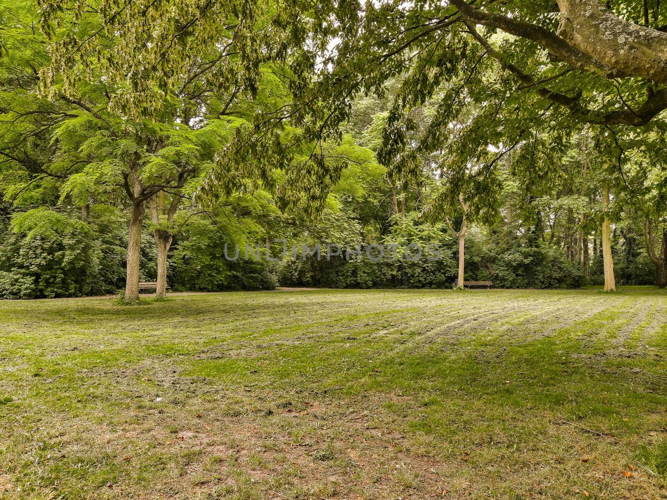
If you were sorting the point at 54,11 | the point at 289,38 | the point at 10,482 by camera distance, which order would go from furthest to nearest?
the point at 289,38
the point at 54,11
the point at 10,482

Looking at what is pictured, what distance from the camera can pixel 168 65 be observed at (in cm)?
468

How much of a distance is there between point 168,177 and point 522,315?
11442 millimetres

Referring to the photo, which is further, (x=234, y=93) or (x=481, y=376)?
(x=234, y=93)

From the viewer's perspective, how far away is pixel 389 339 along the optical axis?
277 inches

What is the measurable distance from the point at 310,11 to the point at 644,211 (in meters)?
7.05

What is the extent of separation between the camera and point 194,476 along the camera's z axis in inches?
98.8

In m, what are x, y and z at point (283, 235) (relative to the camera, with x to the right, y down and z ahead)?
(-2.29, -0.67, 16.76)

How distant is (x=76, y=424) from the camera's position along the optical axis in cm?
320

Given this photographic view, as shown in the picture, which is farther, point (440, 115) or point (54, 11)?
point (440, 115)

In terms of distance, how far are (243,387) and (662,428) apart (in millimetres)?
4099

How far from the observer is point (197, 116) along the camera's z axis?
13123mm

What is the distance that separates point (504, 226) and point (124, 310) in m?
24.8

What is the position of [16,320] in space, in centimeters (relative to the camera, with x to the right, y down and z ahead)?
(-754, 168, 860)

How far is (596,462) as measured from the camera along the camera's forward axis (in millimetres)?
2700

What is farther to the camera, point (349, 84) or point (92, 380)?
point (349, 84)

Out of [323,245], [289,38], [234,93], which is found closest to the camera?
[289,38]

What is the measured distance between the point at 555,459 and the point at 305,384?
2618 millimetres

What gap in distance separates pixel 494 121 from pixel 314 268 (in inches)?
758

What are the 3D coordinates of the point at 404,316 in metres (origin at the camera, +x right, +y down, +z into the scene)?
(1.99, 1.86, 10.22)

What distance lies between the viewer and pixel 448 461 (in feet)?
8.98

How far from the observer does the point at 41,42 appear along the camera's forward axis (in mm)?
8225

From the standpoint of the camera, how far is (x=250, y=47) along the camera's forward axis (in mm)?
5092
